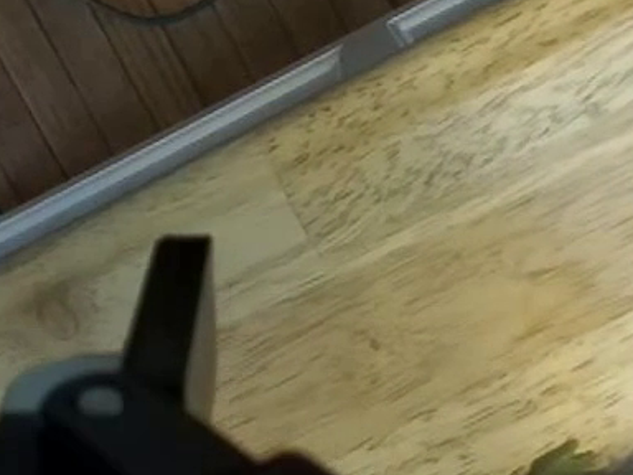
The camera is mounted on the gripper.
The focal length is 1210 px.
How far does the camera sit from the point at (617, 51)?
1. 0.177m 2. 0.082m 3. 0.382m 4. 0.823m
3
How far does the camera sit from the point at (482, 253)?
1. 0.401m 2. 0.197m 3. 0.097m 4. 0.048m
1
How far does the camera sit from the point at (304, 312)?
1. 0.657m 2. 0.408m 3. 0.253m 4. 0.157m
2
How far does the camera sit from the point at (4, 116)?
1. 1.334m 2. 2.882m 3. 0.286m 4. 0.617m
1
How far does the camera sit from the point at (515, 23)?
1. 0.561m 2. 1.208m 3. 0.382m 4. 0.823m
3
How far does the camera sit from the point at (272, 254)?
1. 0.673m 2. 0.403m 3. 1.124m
2
